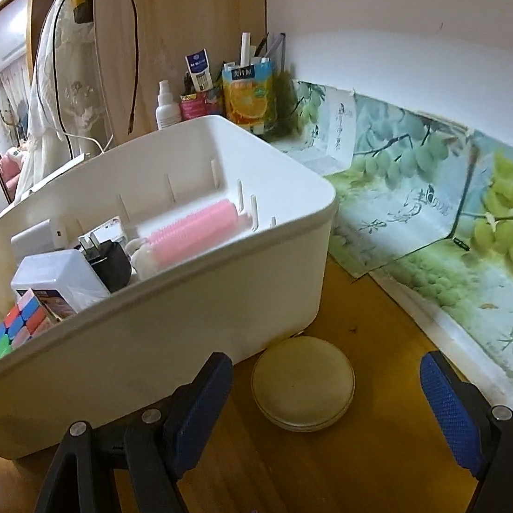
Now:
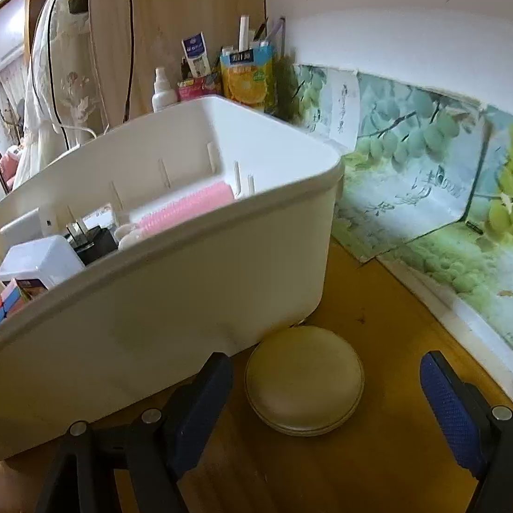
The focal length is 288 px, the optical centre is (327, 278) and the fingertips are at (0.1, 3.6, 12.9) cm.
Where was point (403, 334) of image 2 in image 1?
[391, 343]
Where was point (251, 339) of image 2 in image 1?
[257, 348]
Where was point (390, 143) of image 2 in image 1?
[384, 162]
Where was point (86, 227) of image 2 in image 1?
[97, 240]
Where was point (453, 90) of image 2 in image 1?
[443, 116]
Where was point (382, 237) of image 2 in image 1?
[374, 254]
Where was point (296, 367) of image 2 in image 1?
[296, 372]
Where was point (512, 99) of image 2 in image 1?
[497, 125]
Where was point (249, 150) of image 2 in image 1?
[252, 173]
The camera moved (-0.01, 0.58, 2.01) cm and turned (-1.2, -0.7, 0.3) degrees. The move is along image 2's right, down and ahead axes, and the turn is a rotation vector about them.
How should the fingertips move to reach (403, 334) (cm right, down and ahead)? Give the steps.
In image 1: (391, 343)
Lens distortion: small
With the camera's turn undone = (391, 343) rotated by (1.2, 0.7, -0.3) degrees = (395, 337)
Disparity in x = 395 − 403 = -8 px, too small to triangulate
Depth by eye ≈ 15.1 cm
Right of the camera = (x − centre x) × depth / focal length = (403 − 327) × 15.1 / 288 = 4.0 cm
Down from the camera = (y − centre y) × depth / focal length = (334 − 278) × 15.1 / 288 = 2.9 cm
Offset = (right, down, depth) − fingertips = (4.0, 2.9, 15.1) − (0.1, 3.6, 12.9) = (3.9, -0.7, 2.2) cm
Is that point where the fingertips would close? no
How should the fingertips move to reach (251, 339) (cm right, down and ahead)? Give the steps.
In image 1: (257, 348)
Lens distortion: small
With the camera's turn undone = (257, 348) rotated by (1.2, 0.7, -0.3) degrees = (261, 342)
Disparity in x = 261 − 251 = 10 px
Pixels from centre = 261 − 327 = -66 px
Depth = (focal length × move right − pixels from centre × move ahead) / disparity = (288 × (-0.01) − (-66) × 2.01) / 10 = (-2.88 − (-132.66)) / 10 = 129.78 / 10 = 13.0 cm
Right of the camera ≈ -3.6 cm
Down from the camera ≈ 2.9 cm
Offset = (right, down, depth) − fingertips = (-3.6, 2.9, 13.0) − (0.1, 3.6, 12.9) = (-3.7, -0.7, 0.1) cm
Is that point where the fingertips would close? maybe
